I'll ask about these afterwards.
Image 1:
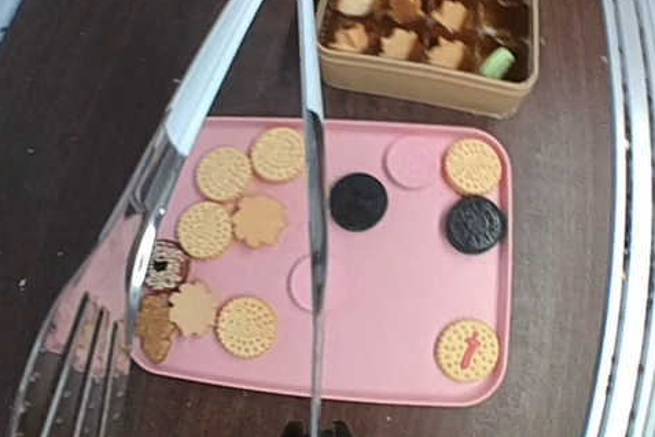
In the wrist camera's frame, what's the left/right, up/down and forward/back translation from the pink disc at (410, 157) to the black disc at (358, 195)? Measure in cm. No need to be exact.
left: 4 cm, down: 3 cm and back: 1 cm
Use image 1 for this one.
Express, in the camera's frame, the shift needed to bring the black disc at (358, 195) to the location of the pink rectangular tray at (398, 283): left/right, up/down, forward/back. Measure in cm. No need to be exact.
right: 3 cm, down: 7 cm and back: 1 cm
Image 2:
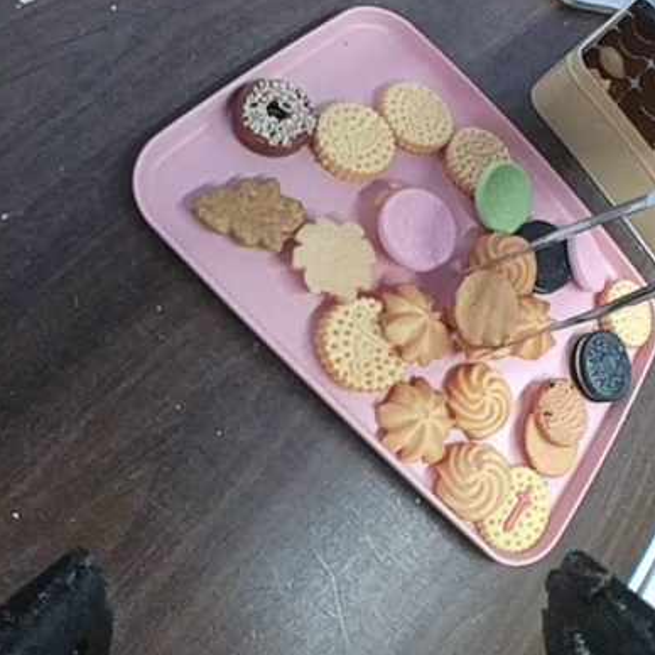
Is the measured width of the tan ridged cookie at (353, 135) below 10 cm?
yep
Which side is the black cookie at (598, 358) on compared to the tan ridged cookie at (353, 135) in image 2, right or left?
right
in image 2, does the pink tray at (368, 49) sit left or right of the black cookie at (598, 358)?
left
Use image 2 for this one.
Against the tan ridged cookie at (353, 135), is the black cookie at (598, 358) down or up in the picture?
down
